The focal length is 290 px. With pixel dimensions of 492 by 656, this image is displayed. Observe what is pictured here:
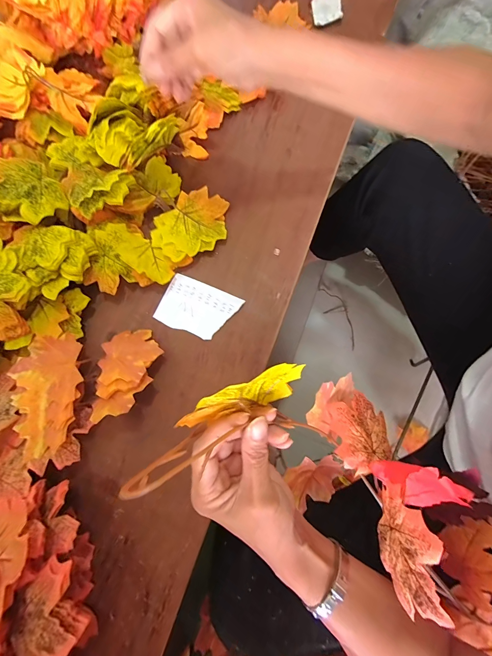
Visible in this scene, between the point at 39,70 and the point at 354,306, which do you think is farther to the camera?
the point at 354,306

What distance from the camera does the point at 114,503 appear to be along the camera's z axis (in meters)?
0.323

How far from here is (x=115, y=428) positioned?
344 millimetres

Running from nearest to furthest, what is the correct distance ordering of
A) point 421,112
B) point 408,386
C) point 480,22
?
point 421,112 < point 480,22 < point 408,386

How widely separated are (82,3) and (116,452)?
0.630 m

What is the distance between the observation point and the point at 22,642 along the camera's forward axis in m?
0.256

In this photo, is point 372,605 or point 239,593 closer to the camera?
point 372,605

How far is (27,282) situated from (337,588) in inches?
16.83

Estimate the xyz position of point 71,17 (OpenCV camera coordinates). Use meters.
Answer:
(-0.262, -0.465, 0.435)

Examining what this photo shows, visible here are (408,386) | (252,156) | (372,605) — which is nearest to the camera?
(372,605)

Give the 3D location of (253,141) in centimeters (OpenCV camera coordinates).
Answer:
(1.1, -26.8, 41.8)

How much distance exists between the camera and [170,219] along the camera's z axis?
38.4 centimetres

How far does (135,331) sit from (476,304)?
0.470 metres

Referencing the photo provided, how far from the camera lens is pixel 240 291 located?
14.25 inches

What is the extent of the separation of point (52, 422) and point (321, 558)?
298mm

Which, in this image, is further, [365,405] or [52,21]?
[52,21]

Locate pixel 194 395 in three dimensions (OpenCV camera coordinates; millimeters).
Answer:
(-60, 79, 340)

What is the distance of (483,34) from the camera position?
1.613 feet

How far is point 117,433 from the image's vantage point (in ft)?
1.125

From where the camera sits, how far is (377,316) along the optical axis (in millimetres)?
791

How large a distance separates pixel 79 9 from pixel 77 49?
8.6cm

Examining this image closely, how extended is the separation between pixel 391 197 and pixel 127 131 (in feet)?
1.188

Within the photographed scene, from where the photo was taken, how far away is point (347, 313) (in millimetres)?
803
